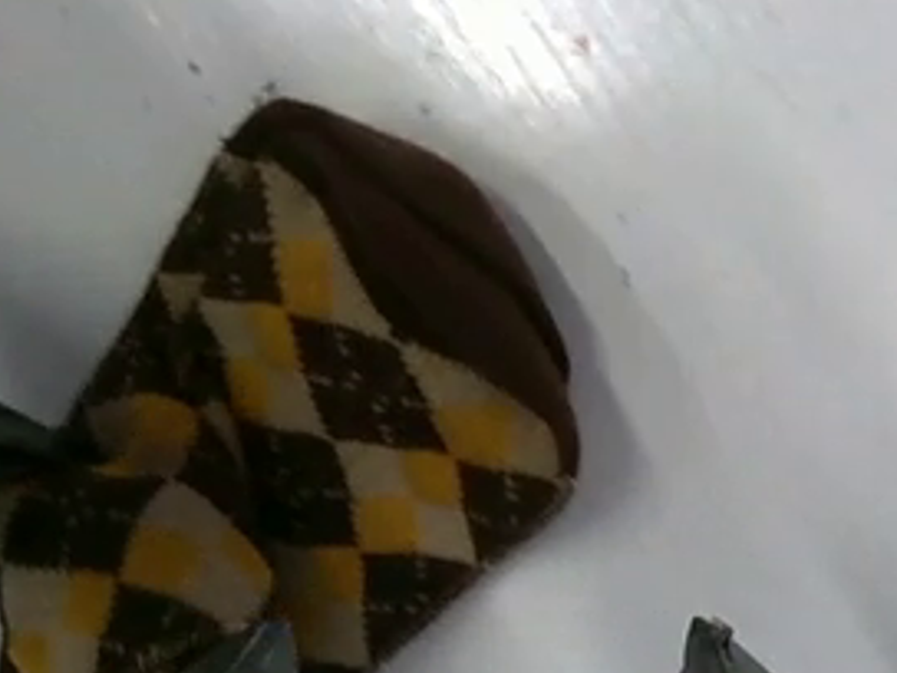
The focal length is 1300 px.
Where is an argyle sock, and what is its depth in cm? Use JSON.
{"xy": [324, 414], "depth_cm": 24.1}
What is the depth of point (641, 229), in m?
0.223
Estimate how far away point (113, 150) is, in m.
0.258
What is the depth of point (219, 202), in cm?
24.0
